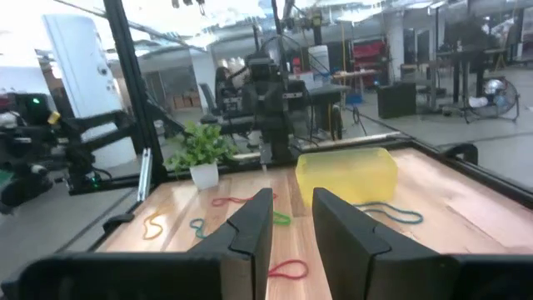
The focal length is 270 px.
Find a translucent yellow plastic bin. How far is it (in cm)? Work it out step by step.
Position in the image: (356, 172)
Edges: (297, 179), (396, 174)
Apparent size = sqrt((396 - 297)^2 + (179 - 174)^2) = 99 px
Actual size: about 17.7 cm
Depth = focal length * actual size / apparent size = 270 * 17.7 / 99 = 48.3 cm
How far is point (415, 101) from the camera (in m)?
4.292
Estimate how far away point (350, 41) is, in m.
4.084
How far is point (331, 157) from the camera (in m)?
0.609
